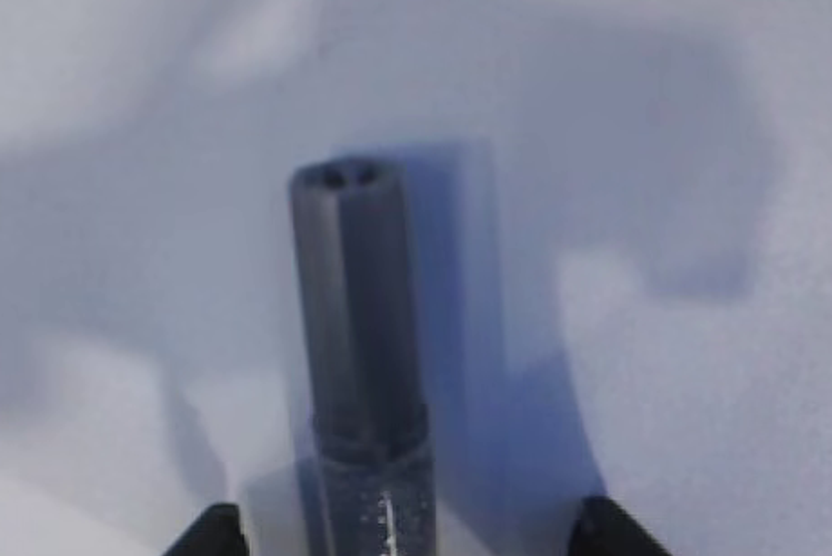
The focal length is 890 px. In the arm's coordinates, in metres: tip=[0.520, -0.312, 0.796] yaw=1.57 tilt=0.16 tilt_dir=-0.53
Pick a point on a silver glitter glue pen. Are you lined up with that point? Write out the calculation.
Silver glitter glue pen: pixel (348, 203)
Spot straight below the gripper: (402, 526)
Error right in the picture ≈ -0.006 m
Error up in the picture ≈ 0.050 m
Picture right, in the arm's axes = (cos(yaw), sin(yaw)) = (cos(1.57), sin(1.57)) = (0.001, 1.000)
Picture up, in the arm's axes = (-sin(yaw), cos(yaw)) = (-1.000, 0.001)
Move = error right × picture right + error up × picture up = -0.006 × (0.001, 1.000) + 0.050 × (-1.000, 0.001) = (-0.050, -0.006) m
New position = tip + move = (0.520, -0.312) + (-0.050, -0.006) = (0.470, -0.318) m
Length of the move = √((-0.050)² + (-0.006)²) = 0.050 m
Lined up (within 0.02 m)? 0.050 ≥ 0.02, so no
